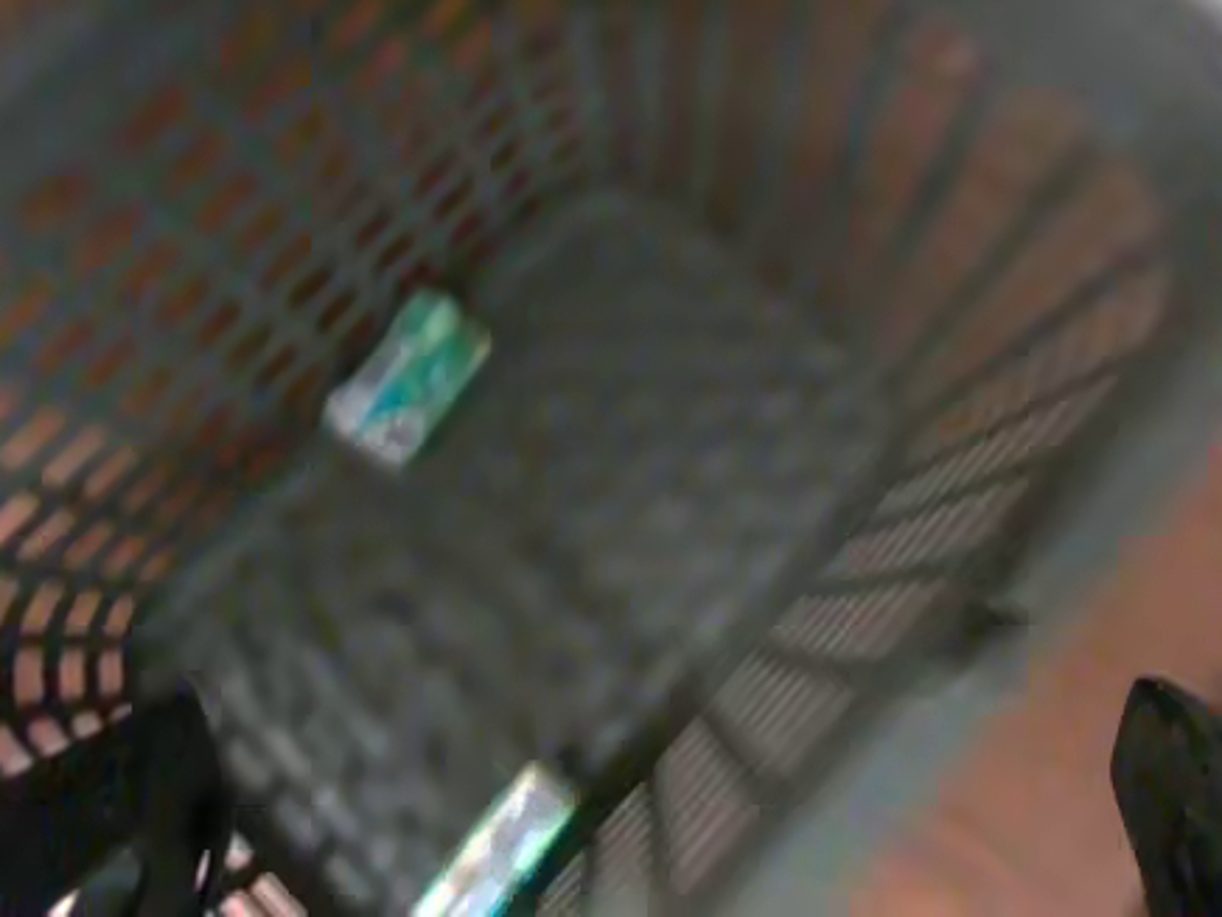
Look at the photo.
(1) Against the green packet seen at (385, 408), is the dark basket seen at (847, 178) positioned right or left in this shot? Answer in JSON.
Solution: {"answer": "right"}
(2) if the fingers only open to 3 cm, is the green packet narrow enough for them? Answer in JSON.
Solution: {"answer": false}
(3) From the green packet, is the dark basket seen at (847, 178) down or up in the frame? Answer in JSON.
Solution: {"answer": "up"}
